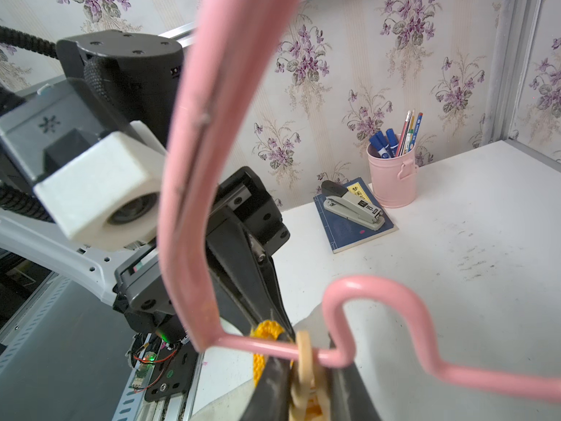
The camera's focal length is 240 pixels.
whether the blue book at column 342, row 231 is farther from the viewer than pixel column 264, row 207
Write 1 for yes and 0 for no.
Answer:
1
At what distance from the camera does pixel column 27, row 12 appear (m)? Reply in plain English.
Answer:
The camera sees pixel column 27, row 12 at a depth of 0.473m.
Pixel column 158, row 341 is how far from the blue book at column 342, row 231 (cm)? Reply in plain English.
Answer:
The blue book at column 342, row 231 and pixel column 158, row 341 are 37.9cm apart.
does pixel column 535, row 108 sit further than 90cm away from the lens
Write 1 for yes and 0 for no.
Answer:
0
